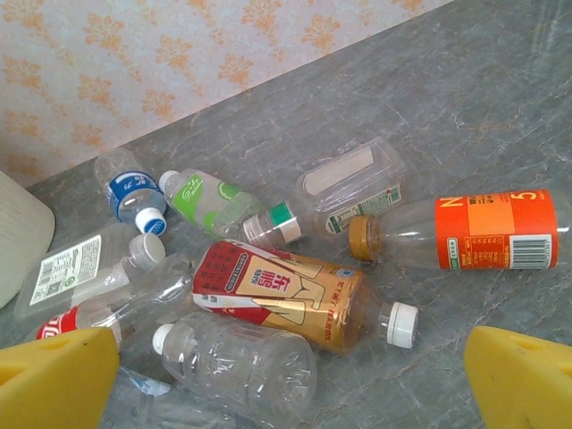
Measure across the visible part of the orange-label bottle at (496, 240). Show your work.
Real size ≈ 5.4 cm
Edges: (494, 194), (498, 267)
Apparent size = √((498 - 494)² + (267 - 194)²) = 73 px
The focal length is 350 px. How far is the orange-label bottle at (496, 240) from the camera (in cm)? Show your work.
Depth = focal length × real size / apparent size = 350 × 5.4 / 73 = 25.9 cm
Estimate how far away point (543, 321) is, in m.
0.254
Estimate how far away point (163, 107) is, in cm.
58.4
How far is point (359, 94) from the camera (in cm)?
47.0
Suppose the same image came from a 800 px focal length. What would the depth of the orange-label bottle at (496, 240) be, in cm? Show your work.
Depth = focal length × real size / apparent size = 800 × 5.4 / 73 = 59.2 cm
